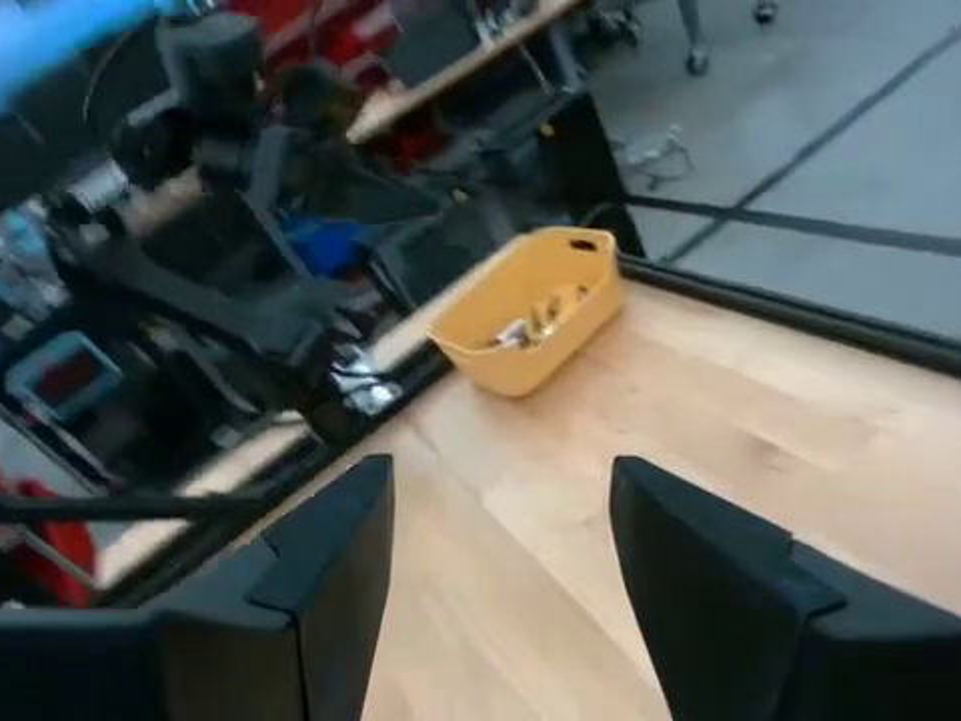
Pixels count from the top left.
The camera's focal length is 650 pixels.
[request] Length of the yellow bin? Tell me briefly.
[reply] Probably 22.4 centimetres.
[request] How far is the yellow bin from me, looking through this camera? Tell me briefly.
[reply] About 76.7 centimetres.
